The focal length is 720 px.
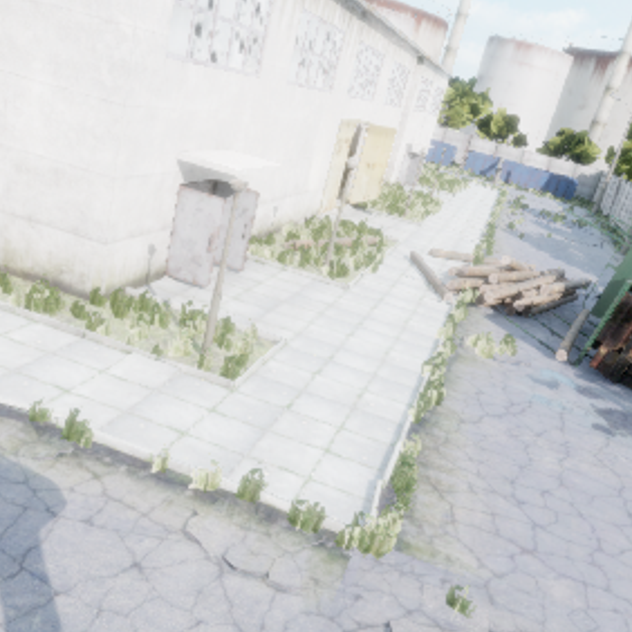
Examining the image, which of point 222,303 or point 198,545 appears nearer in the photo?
point 198,545

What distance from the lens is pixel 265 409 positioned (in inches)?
479

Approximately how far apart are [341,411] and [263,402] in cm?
147

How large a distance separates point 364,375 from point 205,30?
36.9m

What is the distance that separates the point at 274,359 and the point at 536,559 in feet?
21.7

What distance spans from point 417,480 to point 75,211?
8689 millimetres

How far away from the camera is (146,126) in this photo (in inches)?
587

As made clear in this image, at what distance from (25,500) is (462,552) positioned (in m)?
5.62

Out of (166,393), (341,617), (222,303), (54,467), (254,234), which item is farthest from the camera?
(254,234)

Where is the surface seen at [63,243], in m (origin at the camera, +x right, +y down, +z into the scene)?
(-5.16, -1.41, 14.84)

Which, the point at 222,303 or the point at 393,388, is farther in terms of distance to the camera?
the point at 222,303

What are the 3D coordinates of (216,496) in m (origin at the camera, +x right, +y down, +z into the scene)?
(-1.33, 2.42, 9.27)

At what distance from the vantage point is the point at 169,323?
48.6 feet

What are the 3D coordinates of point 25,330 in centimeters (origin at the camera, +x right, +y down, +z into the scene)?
(-520, 32, 1282)

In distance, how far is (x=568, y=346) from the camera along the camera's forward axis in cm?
1958

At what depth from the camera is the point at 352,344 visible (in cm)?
1654

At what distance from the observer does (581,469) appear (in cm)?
1297

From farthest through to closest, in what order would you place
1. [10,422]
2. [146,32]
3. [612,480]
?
[146,32] > [612,480] > [10,422]

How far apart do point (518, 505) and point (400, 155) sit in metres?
39.6

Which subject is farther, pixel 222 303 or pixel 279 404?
pixel 222 303

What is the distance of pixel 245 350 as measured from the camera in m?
13.7

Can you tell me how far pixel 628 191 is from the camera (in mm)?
60671

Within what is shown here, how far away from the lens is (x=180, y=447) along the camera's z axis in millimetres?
10261
